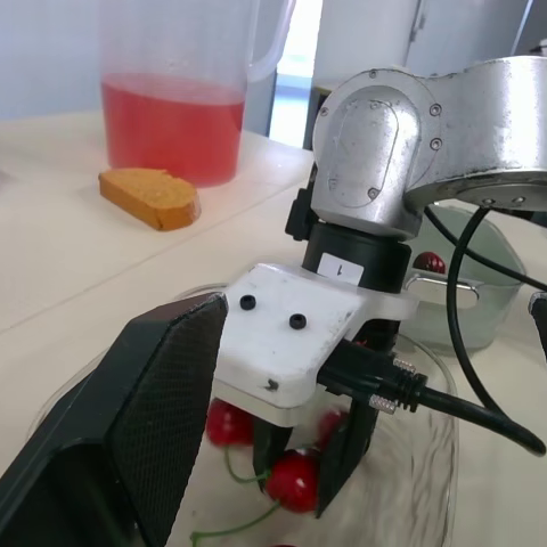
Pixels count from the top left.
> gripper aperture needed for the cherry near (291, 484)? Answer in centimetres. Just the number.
2.6
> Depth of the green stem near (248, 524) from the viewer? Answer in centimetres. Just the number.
21.4
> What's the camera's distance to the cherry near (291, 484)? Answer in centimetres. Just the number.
21.9
